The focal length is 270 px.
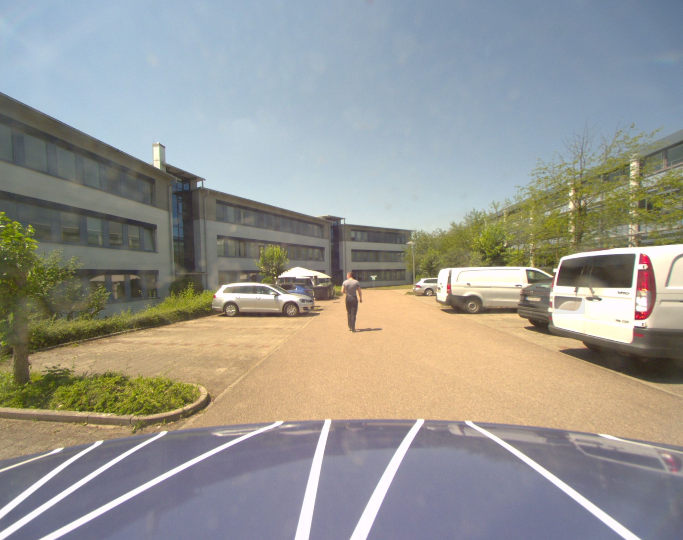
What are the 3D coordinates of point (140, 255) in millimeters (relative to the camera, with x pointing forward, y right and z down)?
(17398, -13246, -974)

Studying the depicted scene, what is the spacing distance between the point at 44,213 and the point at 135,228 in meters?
5.29

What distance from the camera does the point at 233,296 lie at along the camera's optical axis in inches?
457

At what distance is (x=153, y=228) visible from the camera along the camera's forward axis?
1850cm

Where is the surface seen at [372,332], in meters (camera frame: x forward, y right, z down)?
(8.44, 0.93, 1.94)

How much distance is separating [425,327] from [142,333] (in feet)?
30.1

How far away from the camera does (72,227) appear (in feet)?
44.3

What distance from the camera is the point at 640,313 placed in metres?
3.90

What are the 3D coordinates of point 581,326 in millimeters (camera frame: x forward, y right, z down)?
(4679, 3933, 941)

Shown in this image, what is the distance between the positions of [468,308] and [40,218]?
64.3 feet

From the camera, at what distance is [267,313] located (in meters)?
11.4

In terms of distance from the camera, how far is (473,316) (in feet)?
36.0

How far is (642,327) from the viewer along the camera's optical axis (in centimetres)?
382

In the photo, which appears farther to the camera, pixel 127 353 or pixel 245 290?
pixel 245 290

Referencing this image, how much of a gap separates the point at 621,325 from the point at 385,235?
44.3 m

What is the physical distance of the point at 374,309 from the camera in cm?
1448

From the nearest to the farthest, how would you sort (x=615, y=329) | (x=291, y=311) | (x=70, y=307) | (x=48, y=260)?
(x=615, y=329), (x=70, y=307), (x=291, y=311), (x=48, y=260)

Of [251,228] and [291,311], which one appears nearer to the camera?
[291,311]

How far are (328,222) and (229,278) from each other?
1822 centimetres

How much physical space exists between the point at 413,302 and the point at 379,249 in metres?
29.4

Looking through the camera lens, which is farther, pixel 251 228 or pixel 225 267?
pixel 251 228

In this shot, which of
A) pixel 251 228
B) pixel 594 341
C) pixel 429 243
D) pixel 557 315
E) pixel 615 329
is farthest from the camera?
pixel 429 243

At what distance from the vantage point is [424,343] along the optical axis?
22.7ft
